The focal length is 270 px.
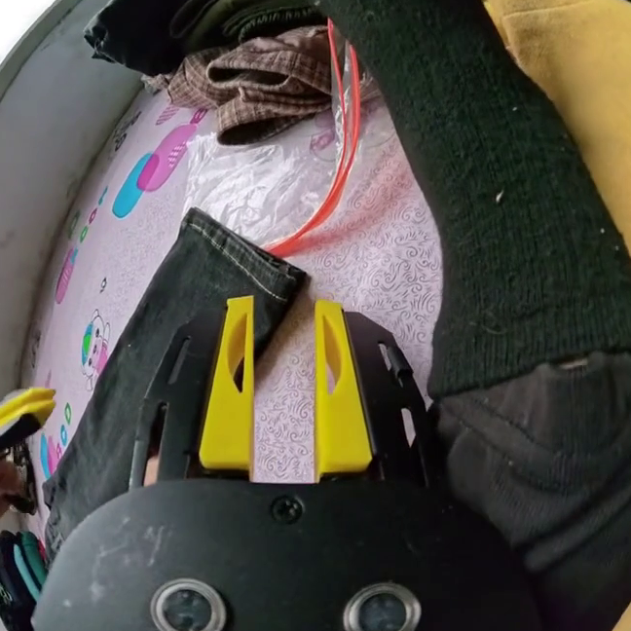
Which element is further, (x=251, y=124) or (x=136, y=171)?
(x=136, y=171)

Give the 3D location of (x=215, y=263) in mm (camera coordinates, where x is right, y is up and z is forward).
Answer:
(-107, 55, 279)

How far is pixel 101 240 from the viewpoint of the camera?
0.506 meters

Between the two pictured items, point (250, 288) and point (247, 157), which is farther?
point (247, 157)

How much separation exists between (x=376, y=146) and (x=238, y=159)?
194mm

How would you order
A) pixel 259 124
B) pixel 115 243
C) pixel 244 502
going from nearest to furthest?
pixel 244 502 → pixel 259 124 → pixel 115 243

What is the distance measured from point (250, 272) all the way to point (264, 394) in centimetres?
11.7

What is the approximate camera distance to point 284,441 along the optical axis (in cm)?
23.4

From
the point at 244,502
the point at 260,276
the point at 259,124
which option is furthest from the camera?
the point at 259,124

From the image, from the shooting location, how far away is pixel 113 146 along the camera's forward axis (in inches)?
27.11

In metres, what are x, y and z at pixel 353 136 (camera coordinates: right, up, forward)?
(0.035, 0.147, 0.198)

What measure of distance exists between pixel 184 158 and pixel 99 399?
44.5cm

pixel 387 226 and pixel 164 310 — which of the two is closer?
pixel 387 226

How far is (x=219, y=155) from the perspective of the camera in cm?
35.0

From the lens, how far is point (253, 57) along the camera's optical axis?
203mm

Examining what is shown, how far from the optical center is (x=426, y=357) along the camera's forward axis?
200 millimetres

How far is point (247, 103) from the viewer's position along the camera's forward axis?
0.220 meters

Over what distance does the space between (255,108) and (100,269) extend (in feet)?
1.532

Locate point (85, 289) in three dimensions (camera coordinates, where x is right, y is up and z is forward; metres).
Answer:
(-0.533, 0.052, 0.496)

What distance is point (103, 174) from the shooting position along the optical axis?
0.645 m

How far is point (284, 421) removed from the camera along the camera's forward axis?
237 millimetres

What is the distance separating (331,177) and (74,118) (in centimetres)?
115.4

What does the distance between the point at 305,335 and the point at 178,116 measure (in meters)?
0.611
